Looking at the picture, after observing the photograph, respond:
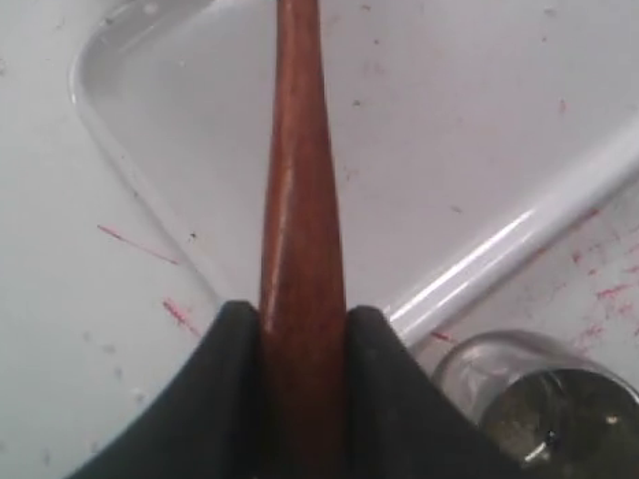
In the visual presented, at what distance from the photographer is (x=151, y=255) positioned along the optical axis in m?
0.298

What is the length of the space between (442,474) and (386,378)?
0.076 feet

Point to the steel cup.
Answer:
[575, 433]

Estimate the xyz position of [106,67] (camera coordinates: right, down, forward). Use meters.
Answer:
(-0.097, -0.078, 0.301)

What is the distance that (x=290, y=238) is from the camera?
11.5cm

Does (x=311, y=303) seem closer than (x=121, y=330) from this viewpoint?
Yes

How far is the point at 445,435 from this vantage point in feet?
0.273

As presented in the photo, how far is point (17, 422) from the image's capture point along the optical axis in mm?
289

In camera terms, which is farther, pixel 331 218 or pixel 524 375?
pixel 524 375

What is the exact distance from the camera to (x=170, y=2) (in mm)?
306

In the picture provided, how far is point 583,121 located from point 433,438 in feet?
0.882

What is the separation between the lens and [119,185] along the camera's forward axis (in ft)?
0.982

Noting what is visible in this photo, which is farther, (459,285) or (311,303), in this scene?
(459,285)

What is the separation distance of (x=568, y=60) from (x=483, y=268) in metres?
0.106

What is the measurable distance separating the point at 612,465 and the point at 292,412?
0.623 feet

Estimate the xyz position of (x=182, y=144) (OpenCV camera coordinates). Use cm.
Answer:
(-6.2, -4.3, 30.2)

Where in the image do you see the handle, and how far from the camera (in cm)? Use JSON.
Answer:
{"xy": [300, 178], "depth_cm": 11.7}

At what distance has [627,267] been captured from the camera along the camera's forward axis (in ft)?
1.025

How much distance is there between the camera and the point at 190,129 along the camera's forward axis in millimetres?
303

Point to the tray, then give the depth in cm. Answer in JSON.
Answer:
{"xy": [482, 111], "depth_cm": 31.2}
